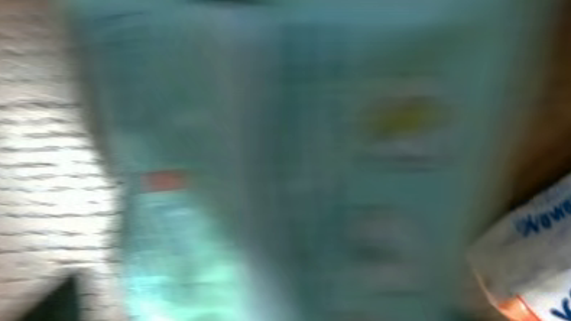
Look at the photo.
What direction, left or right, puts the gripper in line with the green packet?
right

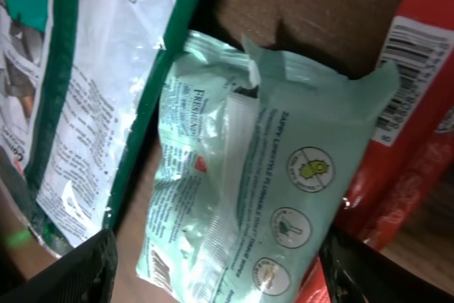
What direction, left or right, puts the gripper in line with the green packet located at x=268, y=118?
right

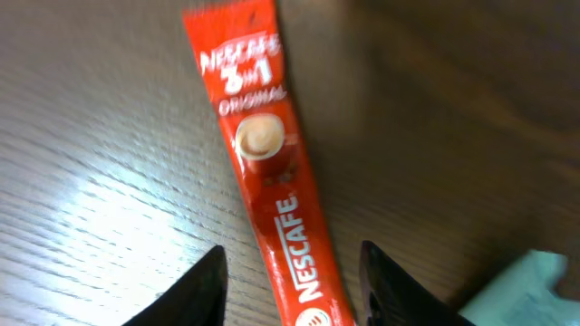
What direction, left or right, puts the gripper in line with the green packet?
right

